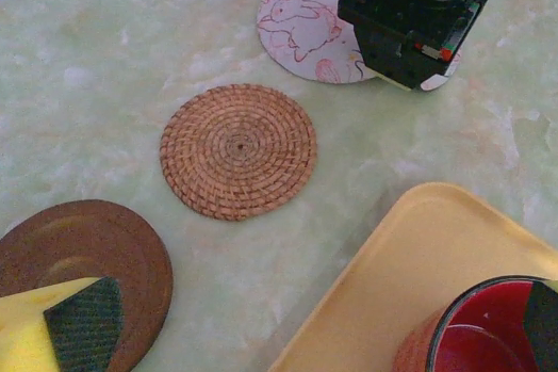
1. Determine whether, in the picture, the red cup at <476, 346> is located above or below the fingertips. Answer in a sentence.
In the picture, the red cup at <476, 346> is below the fingertips.
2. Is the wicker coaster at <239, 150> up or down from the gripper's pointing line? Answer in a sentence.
For pointing at the wicker coaster at <239, 150>, the required vertical shift in the gripper's frame is down.
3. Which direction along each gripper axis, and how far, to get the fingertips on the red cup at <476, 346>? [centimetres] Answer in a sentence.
The hand-frame displacement from the fingertips to the red cup at <476, 346> is 8.5 centimetres right, 13.6 centimetres down and 7.7 centimetres forward.
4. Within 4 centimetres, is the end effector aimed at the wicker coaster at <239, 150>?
no
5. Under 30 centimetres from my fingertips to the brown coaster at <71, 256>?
yes
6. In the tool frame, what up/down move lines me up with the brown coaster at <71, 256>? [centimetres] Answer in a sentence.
For the arm to point straight at the brown coaster at <71, 256>, its up/down shift in the gripper frame is 10.3 centimetres down.
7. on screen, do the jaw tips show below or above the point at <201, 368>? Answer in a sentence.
The jaw tips appear above the point at <201, 368> in the photo.
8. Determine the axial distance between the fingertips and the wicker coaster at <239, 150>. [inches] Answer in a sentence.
The remaining forward travel before the fingers are even with the wicker coaster at <239, 150> is 7.1 inches.
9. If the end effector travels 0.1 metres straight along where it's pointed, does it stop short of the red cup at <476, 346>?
no
